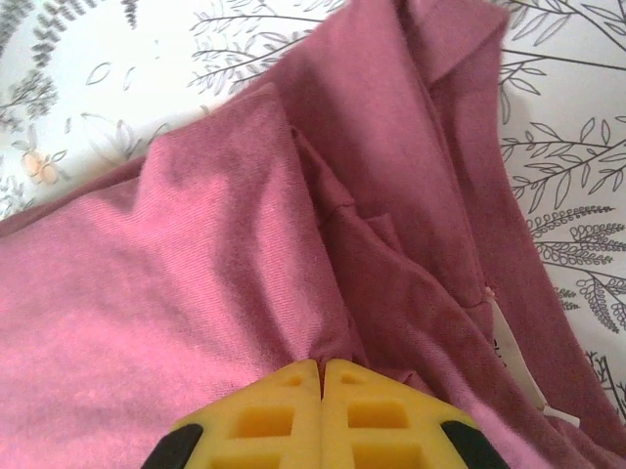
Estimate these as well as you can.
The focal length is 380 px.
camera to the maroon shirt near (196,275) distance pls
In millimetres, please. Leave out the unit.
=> 96
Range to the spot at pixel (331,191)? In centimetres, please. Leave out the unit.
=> 11
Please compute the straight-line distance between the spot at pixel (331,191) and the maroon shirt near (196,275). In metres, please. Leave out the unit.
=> 0.04
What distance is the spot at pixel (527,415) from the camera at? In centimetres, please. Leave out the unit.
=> 10
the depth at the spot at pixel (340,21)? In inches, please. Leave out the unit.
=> 4
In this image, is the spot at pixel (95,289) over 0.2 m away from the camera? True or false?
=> False.
